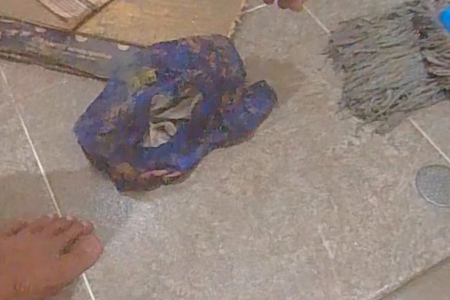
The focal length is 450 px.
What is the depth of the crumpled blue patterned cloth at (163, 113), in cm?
65.6
